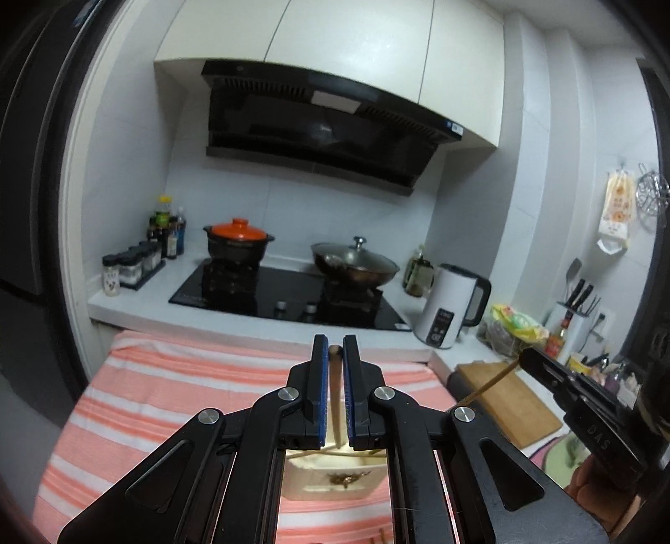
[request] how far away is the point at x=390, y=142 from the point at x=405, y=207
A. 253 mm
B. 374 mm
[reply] B. 374 mm
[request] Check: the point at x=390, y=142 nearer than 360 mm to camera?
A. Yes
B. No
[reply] B. No
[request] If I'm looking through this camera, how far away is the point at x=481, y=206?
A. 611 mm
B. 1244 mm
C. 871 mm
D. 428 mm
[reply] C. 871 mm
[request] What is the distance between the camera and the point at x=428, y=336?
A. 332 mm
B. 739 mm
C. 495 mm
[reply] B. 739 mm
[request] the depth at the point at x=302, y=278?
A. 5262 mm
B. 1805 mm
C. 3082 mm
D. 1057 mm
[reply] D. 1057 mm
